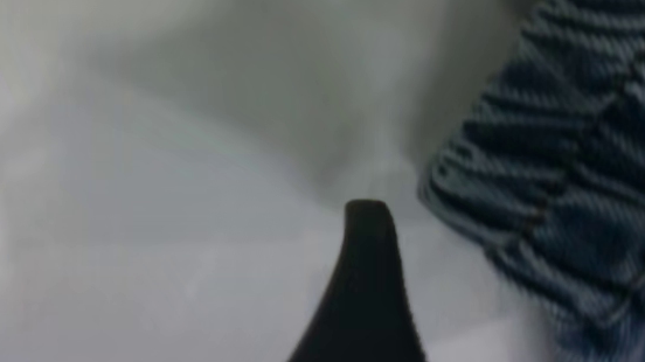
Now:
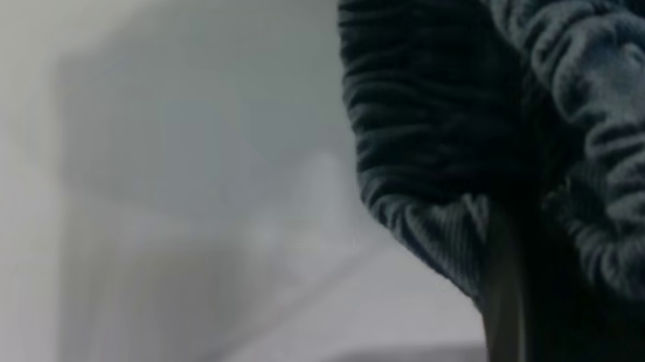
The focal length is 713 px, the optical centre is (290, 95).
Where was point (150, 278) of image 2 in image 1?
out of view
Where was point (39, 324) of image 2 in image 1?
out of view
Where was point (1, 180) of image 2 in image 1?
out of view
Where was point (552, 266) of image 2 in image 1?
on the gripper
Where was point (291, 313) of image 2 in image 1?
out of view
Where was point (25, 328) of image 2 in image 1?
out of view
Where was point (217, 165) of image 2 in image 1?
out of view
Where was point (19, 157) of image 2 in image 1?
out of view
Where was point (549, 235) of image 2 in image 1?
on the gripper
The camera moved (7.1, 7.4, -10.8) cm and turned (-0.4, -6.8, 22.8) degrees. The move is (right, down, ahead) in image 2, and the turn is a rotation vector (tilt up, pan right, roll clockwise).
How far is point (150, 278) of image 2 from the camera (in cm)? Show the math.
Match in image 1: out of view, so can't triangulate
Estimated depth ≈ 28.8 cm
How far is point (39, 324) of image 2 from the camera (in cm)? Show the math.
Match in image 1: out of view, so can't triangulate
Estimated depth ≈ 28.6 cm
